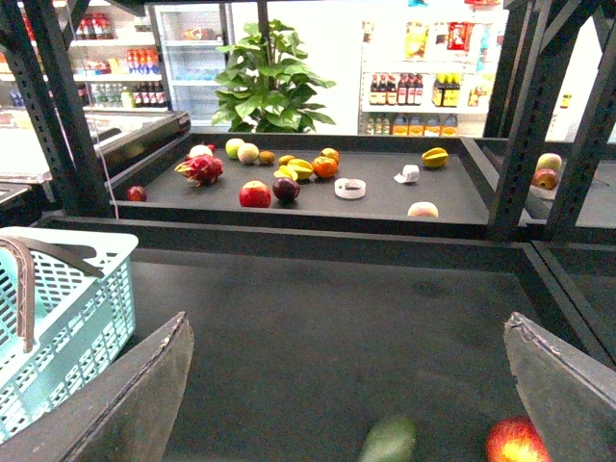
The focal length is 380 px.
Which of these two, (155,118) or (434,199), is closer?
(434,199)

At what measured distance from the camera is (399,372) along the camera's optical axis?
2.026 feet

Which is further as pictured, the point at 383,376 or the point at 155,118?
the point at 155,118

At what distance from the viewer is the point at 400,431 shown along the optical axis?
1.586ft

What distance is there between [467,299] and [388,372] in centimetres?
25.7

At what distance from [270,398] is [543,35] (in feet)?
2.47

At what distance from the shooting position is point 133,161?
1285 millimetres

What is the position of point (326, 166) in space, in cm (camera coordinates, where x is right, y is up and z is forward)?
(6.3, 23.3, 130.5)

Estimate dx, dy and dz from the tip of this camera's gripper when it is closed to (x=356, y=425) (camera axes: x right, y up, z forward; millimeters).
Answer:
(60, -247, 439)

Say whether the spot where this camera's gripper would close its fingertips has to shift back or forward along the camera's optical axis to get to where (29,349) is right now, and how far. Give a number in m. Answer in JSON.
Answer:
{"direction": "forward", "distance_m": 0.325}

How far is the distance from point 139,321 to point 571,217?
926 mm

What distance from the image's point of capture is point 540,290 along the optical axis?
73.4 centimetres

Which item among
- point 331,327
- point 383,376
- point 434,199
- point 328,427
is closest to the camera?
point 328,427

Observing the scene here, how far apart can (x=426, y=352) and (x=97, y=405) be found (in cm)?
65.7

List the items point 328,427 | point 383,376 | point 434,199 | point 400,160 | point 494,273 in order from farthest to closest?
point 400,160 → point 434,199 → point 494,273 → point 383,376 → point 328,427

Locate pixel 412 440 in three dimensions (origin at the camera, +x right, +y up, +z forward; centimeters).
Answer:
(13.1, -25.8, 48.0)

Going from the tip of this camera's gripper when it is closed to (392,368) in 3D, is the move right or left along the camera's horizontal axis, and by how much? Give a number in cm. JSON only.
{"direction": "right", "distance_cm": 13.0}

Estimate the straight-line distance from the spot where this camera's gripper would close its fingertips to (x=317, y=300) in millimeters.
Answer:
682

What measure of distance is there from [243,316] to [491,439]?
0.45 metres

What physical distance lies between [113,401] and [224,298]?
735mm

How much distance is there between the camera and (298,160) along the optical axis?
1.32m

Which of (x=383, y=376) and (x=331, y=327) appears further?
(x=331, y=327)

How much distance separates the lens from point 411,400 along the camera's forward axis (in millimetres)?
573

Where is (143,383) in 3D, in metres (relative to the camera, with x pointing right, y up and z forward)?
(-0.032, -0.029, 0.074)

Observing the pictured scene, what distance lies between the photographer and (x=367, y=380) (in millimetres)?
605

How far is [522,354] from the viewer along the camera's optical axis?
91 mm

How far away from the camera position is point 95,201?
989mm
